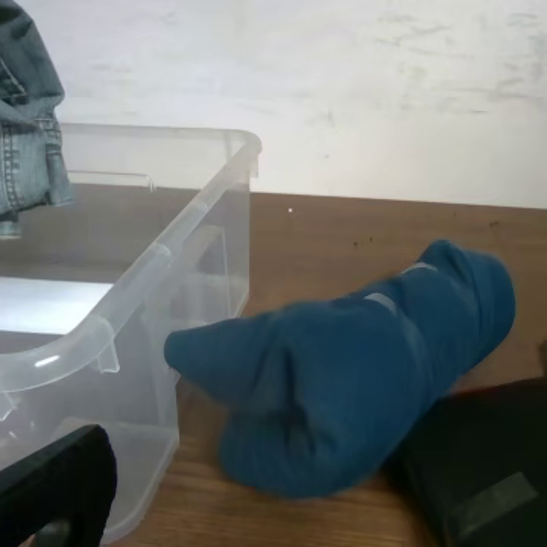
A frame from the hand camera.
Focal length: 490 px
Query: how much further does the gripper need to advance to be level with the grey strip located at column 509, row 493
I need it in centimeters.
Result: 8.4
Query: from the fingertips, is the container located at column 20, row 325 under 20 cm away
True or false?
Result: False
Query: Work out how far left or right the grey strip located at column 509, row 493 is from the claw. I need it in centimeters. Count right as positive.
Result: 7.1
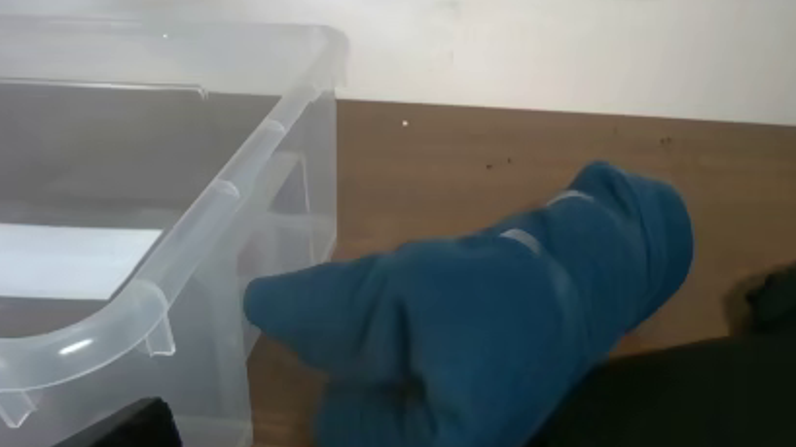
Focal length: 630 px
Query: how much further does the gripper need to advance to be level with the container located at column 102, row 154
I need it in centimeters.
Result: 32.8
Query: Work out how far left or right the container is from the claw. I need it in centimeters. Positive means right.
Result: -25.9
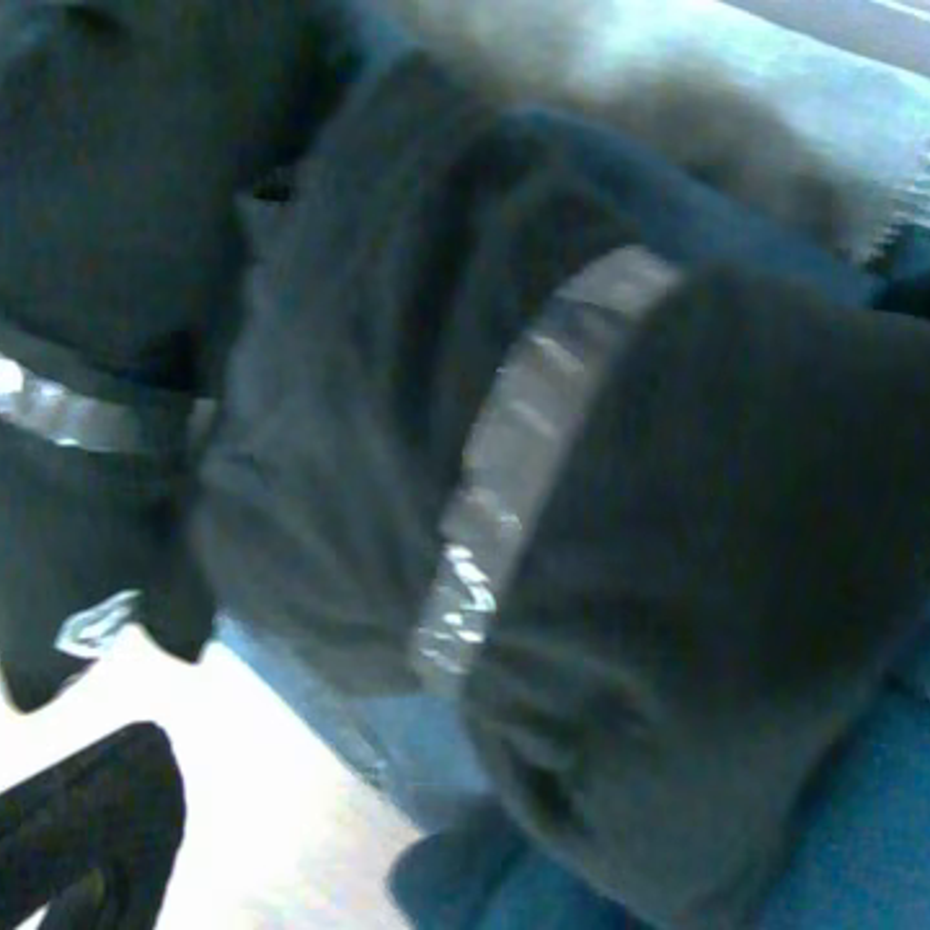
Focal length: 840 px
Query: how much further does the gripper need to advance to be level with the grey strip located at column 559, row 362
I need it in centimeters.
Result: 6.7
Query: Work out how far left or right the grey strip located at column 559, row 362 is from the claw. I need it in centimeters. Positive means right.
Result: -0.3
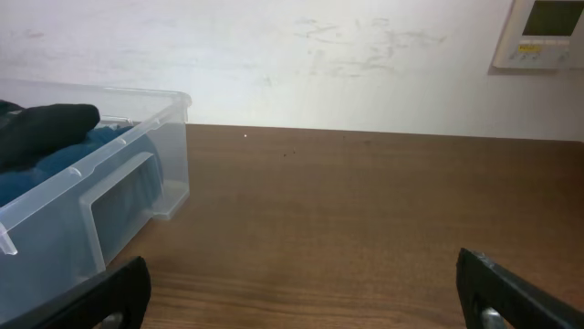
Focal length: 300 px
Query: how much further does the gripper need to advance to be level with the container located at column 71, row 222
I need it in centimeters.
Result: 11.3
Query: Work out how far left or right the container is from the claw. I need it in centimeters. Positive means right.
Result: -16.8
